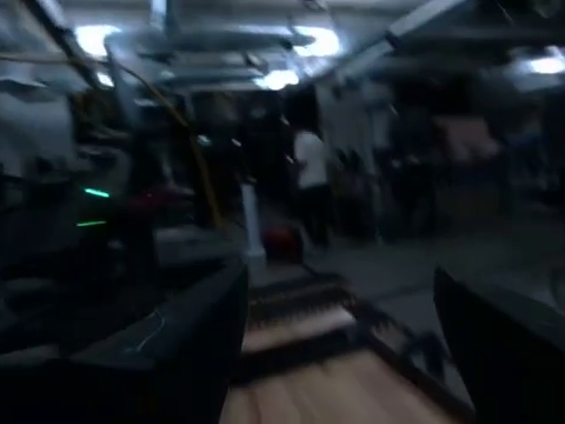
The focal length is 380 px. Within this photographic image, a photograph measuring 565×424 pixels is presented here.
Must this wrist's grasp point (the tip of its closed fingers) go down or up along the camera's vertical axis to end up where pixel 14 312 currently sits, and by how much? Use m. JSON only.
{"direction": "down", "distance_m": 0.218}

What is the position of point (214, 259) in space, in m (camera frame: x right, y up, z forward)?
(-0.171, -0.122, 0.992)

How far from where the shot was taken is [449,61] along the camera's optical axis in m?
4.751

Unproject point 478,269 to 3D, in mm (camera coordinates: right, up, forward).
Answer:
(1843, -538, 3469)

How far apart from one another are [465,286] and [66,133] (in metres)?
5.673

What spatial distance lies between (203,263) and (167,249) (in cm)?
16.7

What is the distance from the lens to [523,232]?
4.338 metres

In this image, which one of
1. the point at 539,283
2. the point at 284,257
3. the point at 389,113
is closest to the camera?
the point at 539,283

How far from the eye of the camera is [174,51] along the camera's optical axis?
4410 mm

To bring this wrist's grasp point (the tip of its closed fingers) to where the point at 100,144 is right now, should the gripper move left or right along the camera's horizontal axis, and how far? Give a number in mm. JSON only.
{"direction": "left", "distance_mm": 254}

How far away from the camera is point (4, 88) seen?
475.2 centimetres

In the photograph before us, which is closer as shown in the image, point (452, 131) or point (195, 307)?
point (195, 307)

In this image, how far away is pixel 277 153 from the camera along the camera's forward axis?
514.4cm

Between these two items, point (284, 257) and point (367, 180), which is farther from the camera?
point (367, 180)

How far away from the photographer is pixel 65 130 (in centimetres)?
494.8

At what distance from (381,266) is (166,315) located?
13.159 feet

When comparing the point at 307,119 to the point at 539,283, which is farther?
the point at 307,119

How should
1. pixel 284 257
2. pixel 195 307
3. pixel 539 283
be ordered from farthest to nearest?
1. pixel 284 257
2. pixel 539 283
3. pixel 195 307

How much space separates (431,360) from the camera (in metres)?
0.629

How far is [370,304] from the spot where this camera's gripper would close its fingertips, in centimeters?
303.3

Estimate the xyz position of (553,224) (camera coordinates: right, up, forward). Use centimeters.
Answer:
(333.1, -15.2, 445.3)

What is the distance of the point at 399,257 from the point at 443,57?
2673mm

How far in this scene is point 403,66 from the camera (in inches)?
190.47

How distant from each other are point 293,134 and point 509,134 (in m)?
2.758

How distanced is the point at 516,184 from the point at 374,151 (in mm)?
1849

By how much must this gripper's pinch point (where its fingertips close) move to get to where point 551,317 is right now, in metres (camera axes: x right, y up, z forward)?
(0.034, -0.001, -0.038)

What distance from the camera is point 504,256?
12.070 feet
